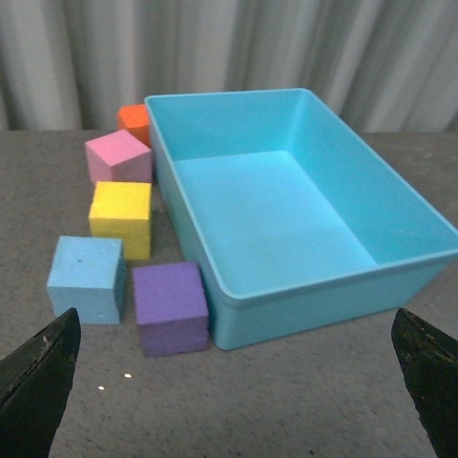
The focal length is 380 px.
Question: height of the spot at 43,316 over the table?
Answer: ~0.000 meters.

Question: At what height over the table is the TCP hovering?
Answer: ~0.239 meters.

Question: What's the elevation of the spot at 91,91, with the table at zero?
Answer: ~0.043 meters.

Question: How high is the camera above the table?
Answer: ~0.325 meters.

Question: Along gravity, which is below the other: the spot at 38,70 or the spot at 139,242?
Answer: The spot at 139,242.

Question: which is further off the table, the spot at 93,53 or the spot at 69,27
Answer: The spot at 69,27.

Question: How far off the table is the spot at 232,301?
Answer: ~0.094 meters.

